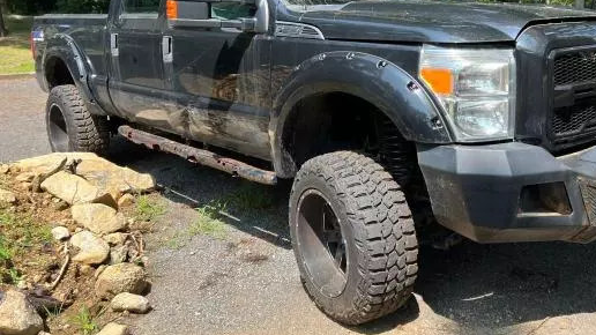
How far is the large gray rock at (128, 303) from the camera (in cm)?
343.2
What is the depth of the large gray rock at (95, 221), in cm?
430.5
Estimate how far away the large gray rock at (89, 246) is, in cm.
388.1
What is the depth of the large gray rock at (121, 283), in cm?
355.2
